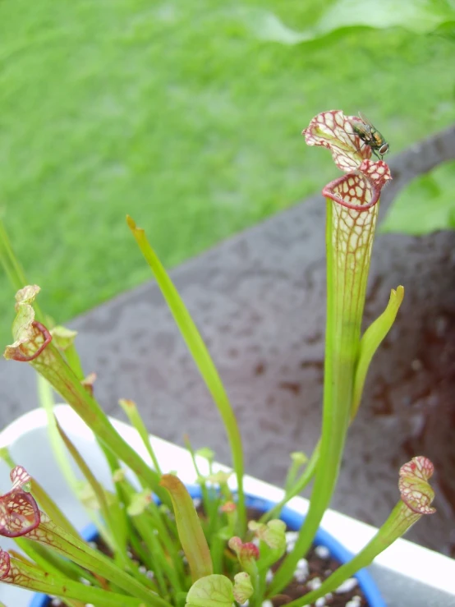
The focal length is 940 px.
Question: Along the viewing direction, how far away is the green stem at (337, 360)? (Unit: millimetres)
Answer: 177 millimetres

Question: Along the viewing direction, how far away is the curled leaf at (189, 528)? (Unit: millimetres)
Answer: 175 millimetres

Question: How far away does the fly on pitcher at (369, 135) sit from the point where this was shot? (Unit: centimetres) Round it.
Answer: 17 centimetres

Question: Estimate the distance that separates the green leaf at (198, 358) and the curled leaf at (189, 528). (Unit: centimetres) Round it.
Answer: 4 centimetres

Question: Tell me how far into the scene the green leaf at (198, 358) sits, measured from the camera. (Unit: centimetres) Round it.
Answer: 20 centimetres

